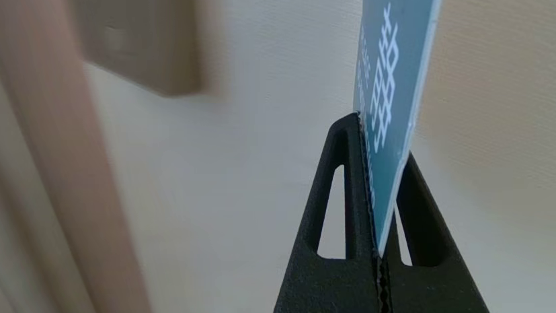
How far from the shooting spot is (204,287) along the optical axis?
0.343 meters

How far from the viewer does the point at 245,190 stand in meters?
0.236

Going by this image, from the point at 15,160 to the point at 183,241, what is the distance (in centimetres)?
45.7

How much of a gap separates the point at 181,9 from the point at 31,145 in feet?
1.840

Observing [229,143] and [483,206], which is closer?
[483,206]

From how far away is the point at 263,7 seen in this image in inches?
6.46

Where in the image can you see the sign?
(401,10)

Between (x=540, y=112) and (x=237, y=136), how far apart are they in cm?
13.8

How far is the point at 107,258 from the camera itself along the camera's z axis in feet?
2.204

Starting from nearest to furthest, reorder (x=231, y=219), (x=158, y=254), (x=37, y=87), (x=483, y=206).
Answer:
(x=483, y=206), (x=231, y=219), (x=158, y=254), (x=37, y=87)

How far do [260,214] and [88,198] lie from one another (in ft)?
1.405

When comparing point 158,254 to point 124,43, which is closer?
point 124,43

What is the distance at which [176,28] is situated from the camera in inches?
7.66

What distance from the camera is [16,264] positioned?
68.2cm

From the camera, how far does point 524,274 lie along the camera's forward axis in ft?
0.472

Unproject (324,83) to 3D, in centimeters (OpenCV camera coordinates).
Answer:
(1.8, -2.8, 16.2)

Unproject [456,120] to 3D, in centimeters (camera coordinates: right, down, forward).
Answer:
(5.7, -1.2, 13.3)

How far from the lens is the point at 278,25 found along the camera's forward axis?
6.43 inches
